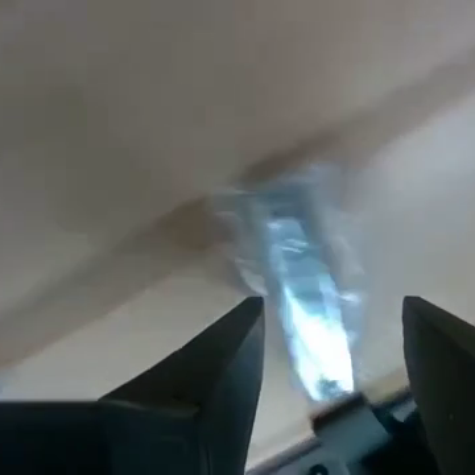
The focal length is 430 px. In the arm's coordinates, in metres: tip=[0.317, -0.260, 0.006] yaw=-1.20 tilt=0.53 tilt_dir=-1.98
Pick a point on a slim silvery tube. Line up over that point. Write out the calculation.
Slim silvery tube: at (297, 285)
Spot straight below the gripper: (316, 278)
Error right in the picture ≈ -0.005 m
Error up in the picture ≈ 0.000 m
Picture right, in the arm's axes = (cos(yaw), sin(yaw)) = (cos(-1.20), sin(-1.20)) = (0.362, -0.932)
Picture up, in the arm's axes = (-sin(yaw), cos(yaw)) = (0.932, 0.362)
Move = error right × picture right + error up × picture up = -0.005 × (0.362, -0.932) + 0.000 × (0.932, 0.362) = (-0.002, 0.005) m
Goal = tip + move = (0.317, -0.260) + (-0.002, 0.005) = (0.315, -0.255) m
Length of the move = √((-0.002)² + 0.005²) = 0.005 m
Already lined up (within 0.02 m)? 0.005 < 0.02, so yes
